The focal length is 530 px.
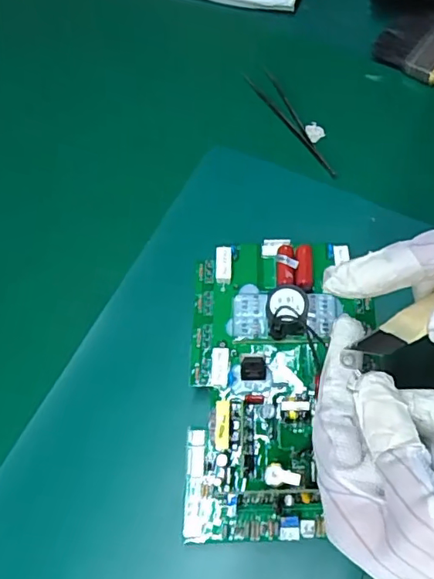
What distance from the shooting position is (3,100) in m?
0.66

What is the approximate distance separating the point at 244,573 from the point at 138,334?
167 millimetres

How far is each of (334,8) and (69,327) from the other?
516mm

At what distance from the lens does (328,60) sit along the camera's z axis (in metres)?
0.48

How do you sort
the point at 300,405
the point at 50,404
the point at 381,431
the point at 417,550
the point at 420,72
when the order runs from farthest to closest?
the point at 420,72
the point at 50,404
the point at 300,405
the point at 381,431
the point at 417,550

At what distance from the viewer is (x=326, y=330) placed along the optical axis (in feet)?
1.06

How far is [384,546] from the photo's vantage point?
20.4 cm

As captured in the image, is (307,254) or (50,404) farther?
(50,404)

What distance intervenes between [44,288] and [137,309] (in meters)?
0.40

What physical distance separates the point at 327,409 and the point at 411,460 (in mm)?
44

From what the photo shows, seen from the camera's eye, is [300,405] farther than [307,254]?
No

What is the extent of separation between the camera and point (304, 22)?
1.616 ft

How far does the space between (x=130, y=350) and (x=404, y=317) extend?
0.20m

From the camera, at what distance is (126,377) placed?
1.234 feet

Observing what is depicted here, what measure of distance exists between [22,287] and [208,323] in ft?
1.50

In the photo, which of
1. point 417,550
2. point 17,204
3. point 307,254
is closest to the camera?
point 417,550

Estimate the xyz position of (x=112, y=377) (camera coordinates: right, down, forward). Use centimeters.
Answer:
(-6.9, 6.0, 37.6)

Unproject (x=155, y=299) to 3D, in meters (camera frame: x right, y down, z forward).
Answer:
(-0.042, 0.007, 0.391)

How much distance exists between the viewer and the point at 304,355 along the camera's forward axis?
0.32m

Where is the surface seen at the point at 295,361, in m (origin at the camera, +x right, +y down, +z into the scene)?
(0.049, 0.044, 0.323)

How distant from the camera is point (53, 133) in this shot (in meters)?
0.68

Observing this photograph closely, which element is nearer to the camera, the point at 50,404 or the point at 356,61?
the point at 50,404

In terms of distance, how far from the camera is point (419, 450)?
0.21 metres
